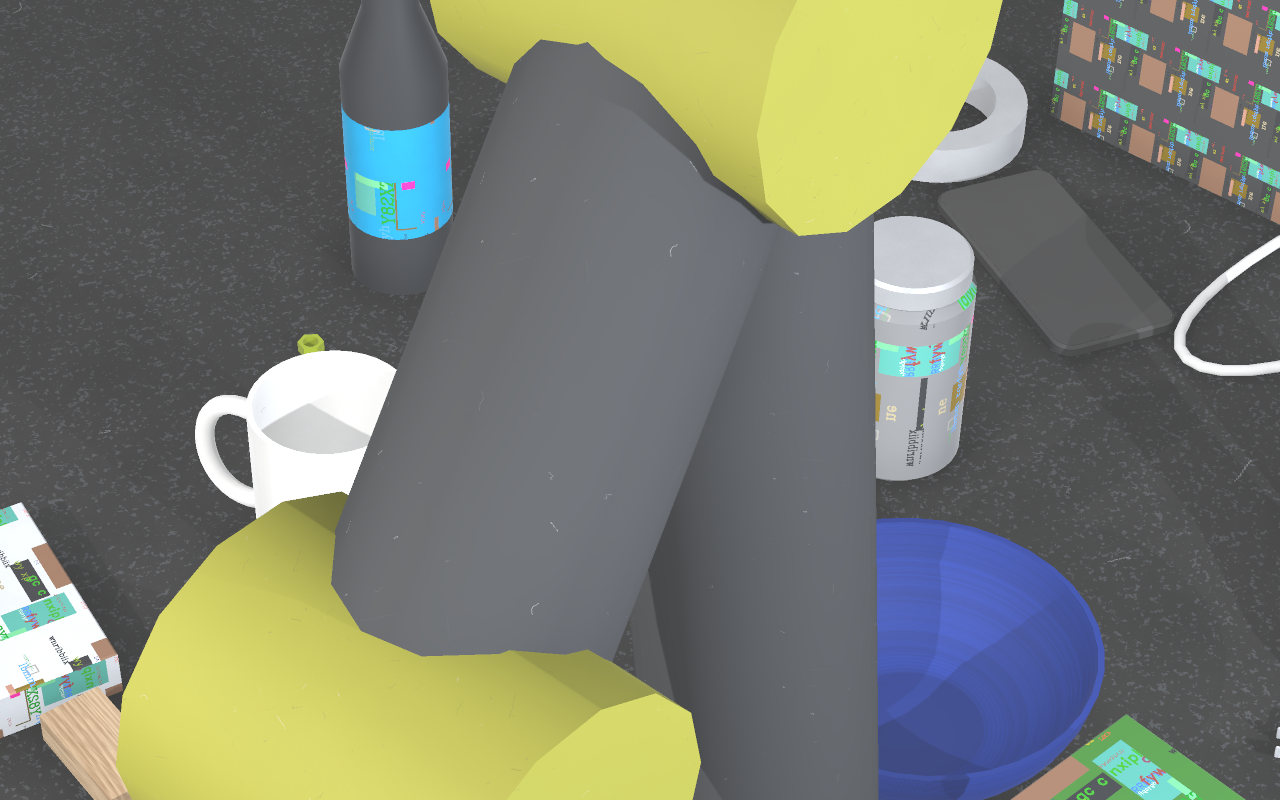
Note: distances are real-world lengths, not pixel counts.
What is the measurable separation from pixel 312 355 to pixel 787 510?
1.969ft

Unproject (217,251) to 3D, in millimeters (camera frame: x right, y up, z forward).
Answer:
(-248, 87, 1674)

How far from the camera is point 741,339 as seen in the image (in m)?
0.827

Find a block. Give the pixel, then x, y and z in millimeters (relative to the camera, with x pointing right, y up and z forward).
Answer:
[87, 742], at (-262, -162, 1355)

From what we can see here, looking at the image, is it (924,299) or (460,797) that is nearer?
(460,797)

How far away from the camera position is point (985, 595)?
1.418m

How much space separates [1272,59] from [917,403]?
340mm

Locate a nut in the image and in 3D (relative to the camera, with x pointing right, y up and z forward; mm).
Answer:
(311, 342), at (-185, 32, 1608)

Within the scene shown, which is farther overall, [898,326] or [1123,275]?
[1123,275]

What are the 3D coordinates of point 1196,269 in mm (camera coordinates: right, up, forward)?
(326, 76, 1675)

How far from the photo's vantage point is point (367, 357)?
56.69 inches

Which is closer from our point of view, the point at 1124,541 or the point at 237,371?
the point at 1124,541

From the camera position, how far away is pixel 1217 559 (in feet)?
4.876

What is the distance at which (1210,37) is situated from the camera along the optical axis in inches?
65.93

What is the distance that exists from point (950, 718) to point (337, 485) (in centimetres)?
32.0

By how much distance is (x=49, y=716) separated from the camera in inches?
53.82

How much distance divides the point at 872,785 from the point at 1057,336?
2.070ft

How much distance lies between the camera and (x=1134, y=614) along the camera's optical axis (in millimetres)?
1454

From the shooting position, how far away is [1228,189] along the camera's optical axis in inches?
67.79
